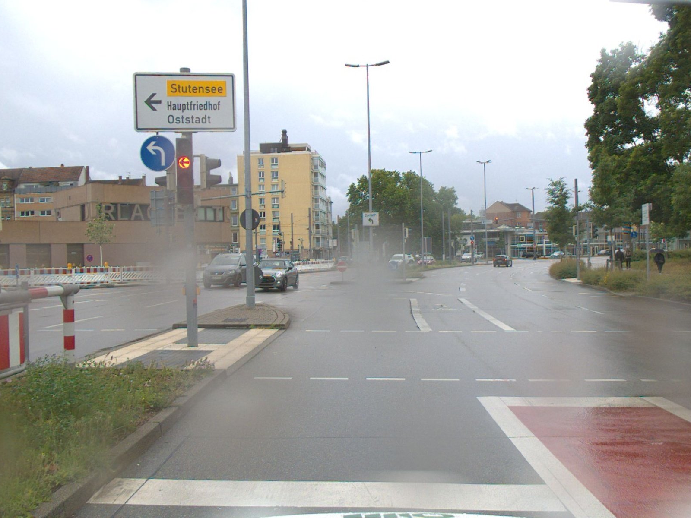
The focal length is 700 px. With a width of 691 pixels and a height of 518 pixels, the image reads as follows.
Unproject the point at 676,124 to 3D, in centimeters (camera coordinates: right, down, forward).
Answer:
(2031, -787, 4225)

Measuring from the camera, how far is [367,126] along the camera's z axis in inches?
1599

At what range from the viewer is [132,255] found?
59.2m

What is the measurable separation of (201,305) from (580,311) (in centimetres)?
1160

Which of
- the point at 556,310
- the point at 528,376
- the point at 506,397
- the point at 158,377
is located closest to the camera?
the point at 506,397

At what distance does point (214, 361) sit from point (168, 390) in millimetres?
3403

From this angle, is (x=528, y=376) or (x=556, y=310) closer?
(x=528, y=376)

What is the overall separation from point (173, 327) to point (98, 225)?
3872cm

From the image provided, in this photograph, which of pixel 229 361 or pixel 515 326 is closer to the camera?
pixel 229 361

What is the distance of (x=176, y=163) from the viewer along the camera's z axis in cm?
1201

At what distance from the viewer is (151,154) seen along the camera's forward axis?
39.1 feet

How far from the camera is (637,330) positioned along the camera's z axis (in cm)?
1435

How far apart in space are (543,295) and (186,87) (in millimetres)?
18701

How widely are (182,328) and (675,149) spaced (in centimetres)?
3752

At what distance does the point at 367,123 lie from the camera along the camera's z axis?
4035 cm

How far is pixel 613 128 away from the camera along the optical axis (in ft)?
171

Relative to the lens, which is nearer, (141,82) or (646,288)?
(141,82)

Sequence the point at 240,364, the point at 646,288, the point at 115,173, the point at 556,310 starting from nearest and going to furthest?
the point at 240,364 < the point at 115,173 < the point at 556,310 < the point at 646,288

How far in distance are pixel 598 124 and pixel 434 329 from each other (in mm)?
39703

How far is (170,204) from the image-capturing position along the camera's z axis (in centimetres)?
4736

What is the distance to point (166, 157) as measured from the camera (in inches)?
470

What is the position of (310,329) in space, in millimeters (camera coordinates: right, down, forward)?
(-758, 1459, 15138)

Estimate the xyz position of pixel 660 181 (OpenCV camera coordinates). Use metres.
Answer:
(20.09, -4.68, 44.03)
